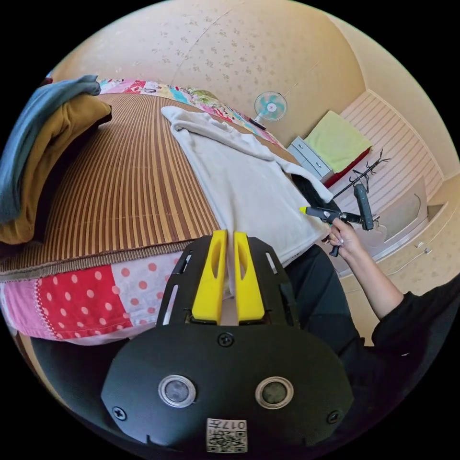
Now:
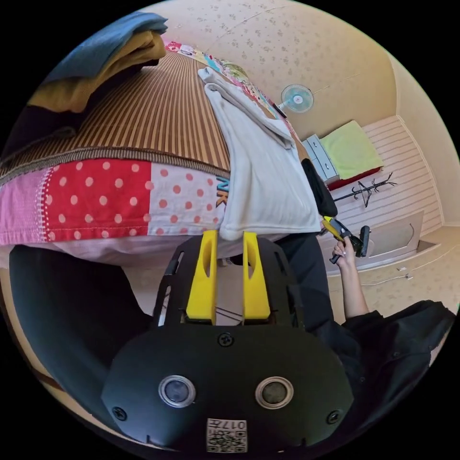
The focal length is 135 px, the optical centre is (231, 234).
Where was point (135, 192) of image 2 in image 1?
[106, 298]
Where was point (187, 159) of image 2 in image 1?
[144, 247]
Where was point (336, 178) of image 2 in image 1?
[330, 174]
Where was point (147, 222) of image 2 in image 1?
[128, 318]
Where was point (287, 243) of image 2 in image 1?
[296, 267]
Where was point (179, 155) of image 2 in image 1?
[136, 245]
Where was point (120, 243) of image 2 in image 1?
[113, 334]
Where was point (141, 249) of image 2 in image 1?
[134, 333]
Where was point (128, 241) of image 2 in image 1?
[119, 332]
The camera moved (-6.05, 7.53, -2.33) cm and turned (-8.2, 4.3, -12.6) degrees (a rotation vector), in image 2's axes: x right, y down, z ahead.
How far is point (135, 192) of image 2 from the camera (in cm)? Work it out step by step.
In image 1: (106, 298)
Lens distortion: too large to triangulate
Estimated depth ≈ 12.9 cm
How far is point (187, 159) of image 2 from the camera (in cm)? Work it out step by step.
In image 1: (144, 247)
Lens distortion: too large to triangulate
Estimated depth ≈ 16.9 cm
